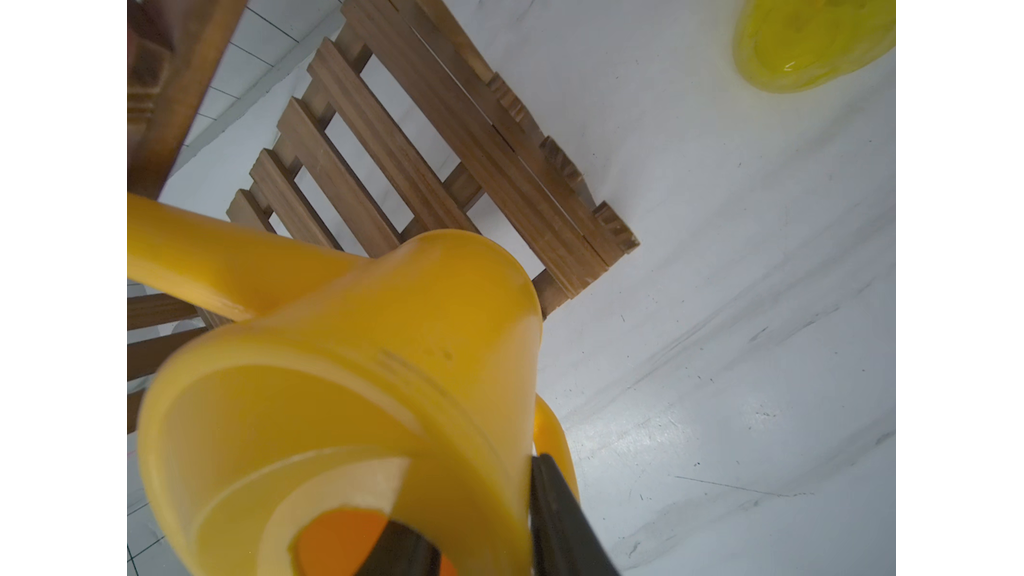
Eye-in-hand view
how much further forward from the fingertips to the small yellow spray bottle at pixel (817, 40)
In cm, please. 22 cm
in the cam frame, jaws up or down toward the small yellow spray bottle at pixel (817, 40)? Up
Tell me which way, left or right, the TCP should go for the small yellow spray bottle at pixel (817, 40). Right
